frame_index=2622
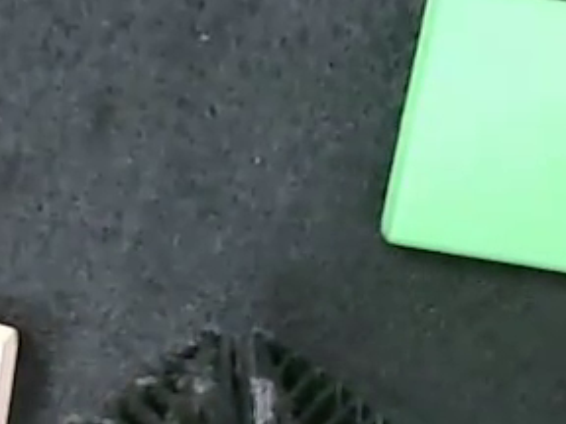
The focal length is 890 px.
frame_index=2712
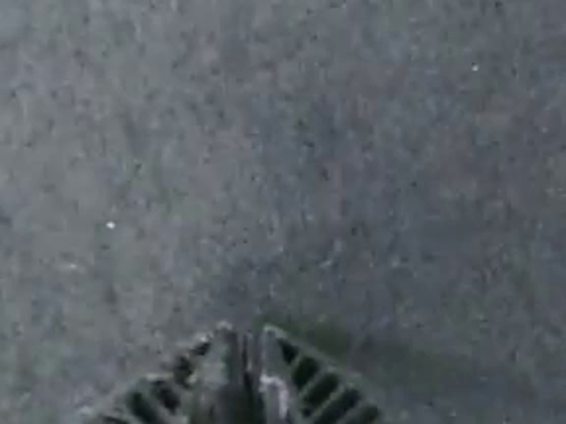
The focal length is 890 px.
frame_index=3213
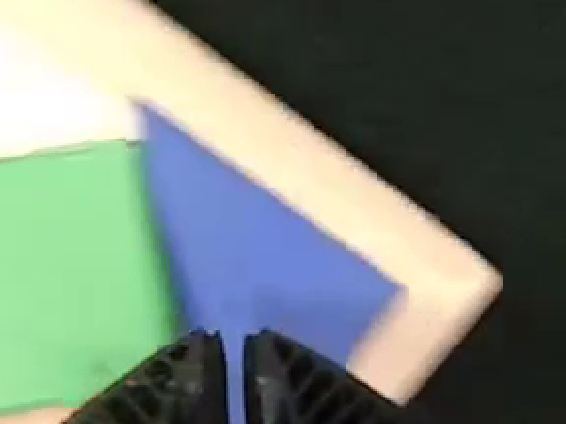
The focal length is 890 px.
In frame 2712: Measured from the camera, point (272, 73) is 12.6 cm away.
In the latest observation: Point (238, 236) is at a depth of 13.8 cm.
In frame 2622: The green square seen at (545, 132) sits 12.0 cm from the camera.
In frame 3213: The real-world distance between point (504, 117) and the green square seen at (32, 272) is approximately 7.6 cm.
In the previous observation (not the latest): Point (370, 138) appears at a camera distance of 12.5 cm.
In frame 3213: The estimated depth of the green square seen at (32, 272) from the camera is 13.3 cm.
